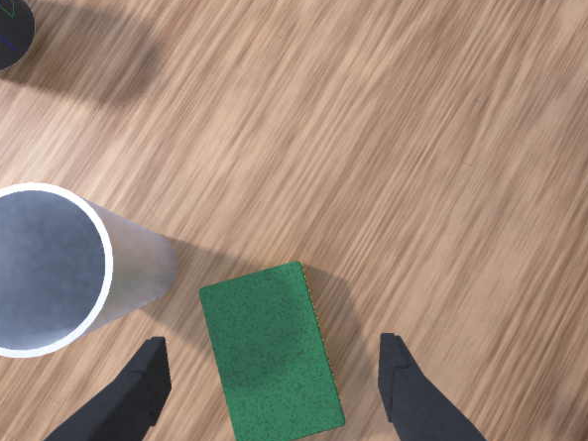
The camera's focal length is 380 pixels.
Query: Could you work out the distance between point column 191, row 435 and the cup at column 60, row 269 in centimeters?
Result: roughly 13.9 cm
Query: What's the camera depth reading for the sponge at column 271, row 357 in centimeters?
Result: roughly 22.6 cm
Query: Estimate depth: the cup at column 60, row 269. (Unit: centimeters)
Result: roughly 22.1 cm
